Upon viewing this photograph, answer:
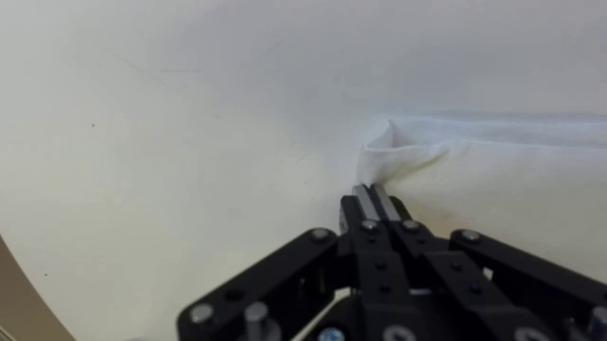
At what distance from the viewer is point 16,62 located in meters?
0.200

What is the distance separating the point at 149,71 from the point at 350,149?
0.118 m

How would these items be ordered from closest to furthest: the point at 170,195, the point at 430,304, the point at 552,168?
the point at 430,304
the point at 552,168
the point at 170,195

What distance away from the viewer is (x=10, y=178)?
242mm

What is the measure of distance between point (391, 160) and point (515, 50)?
0.076m

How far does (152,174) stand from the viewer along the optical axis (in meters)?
0.222

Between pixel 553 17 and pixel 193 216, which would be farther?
pixel 193 216

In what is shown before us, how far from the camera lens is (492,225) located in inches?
8.03

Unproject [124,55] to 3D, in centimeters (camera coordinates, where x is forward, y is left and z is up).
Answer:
(18.8, 9.8, 6.3)

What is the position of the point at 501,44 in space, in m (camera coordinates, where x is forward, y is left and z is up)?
(0.161, -0.091, 0.058)

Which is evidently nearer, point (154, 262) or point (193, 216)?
point (193, 216)

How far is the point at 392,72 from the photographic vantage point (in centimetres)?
17.3

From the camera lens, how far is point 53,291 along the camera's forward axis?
0.966 feet

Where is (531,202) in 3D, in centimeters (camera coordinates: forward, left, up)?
(19.3, -12.5, -1.8)

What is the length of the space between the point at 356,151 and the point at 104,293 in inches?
9.52

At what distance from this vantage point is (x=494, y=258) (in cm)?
10.9

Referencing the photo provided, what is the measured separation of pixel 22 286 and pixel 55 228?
0.088 m

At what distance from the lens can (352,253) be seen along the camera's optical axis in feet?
0.392

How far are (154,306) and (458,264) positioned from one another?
0.264m

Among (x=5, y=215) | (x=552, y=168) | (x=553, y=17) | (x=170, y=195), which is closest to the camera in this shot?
(x=553, y=17)

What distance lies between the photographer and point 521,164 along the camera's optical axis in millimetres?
181

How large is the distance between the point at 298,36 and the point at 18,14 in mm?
153
